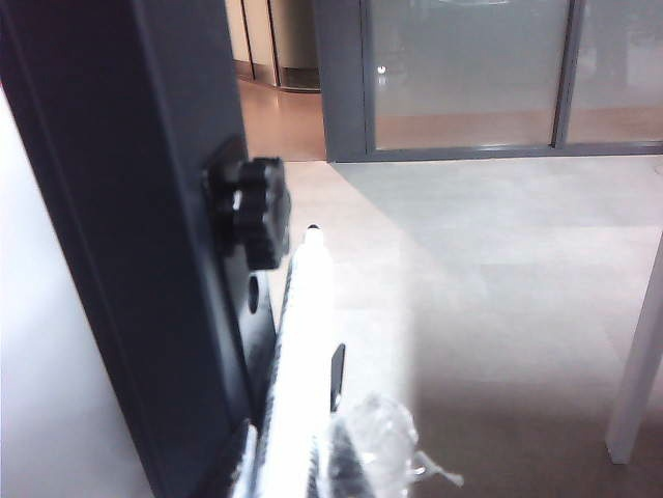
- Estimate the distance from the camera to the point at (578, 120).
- Roughly 8.5 ft from the viewpoint.
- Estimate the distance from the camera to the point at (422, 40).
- Roughly 8.2 ft from the viewpoint.
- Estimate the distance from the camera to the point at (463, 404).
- Roughly 3.9 ft from the viewpoint.
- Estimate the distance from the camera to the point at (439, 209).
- Roughly 7.2 ft from the viewpoint.
